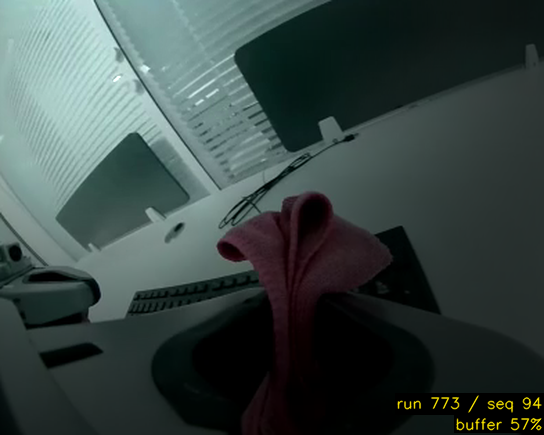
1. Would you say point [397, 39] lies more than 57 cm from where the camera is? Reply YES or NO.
NO
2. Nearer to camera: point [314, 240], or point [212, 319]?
point [212, 319]
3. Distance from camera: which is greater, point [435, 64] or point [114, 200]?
point [114, 200]
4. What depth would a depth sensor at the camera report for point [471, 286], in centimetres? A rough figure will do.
12
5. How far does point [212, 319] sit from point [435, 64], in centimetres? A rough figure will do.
51
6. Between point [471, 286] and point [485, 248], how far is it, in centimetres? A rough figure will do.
4
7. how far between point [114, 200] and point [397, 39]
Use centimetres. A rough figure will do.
87
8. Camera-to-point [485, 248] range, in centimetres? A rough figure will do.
13
